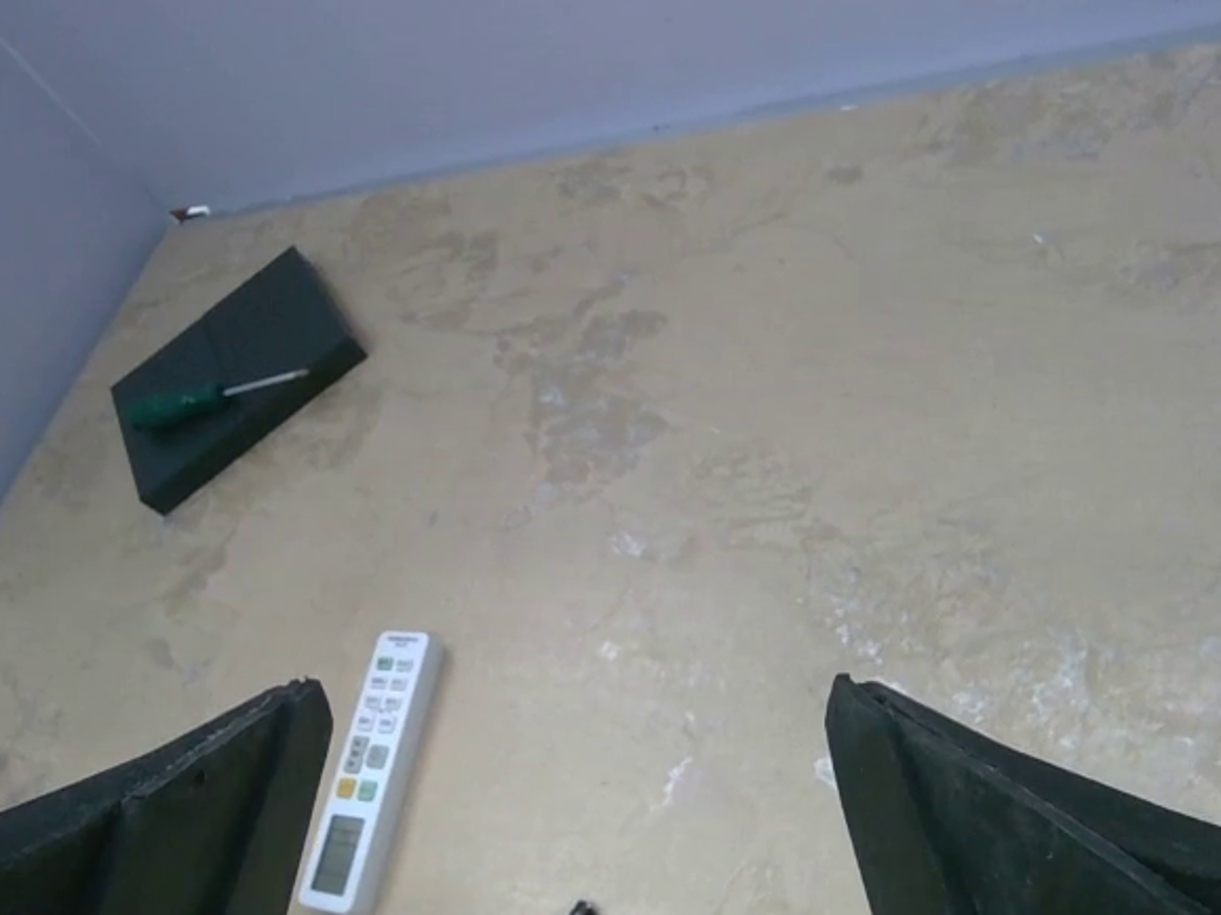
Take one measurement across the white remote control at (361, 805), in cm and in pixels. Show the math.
Real size ≈ 14.7 cm
Edges: (332, 912), (409, 633)
Size in the image = √((409 - 332)² + (912 - 633)²) = 289 px
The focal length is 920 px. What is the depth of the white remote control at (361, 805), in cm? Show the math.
Distance = focal length · real size / size in the image = 920 · 14.7 / 289 = 46.8 cm
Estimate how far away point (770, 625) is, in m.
0.454
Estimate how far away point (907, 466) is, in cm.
46.7
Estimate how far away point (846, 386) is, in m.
0.507
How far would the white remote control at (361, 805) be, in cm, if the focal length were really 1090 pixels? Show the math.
Distance = focal length · real size / size in the image = 1090 · 14.7 / 289 = 55.4 cm
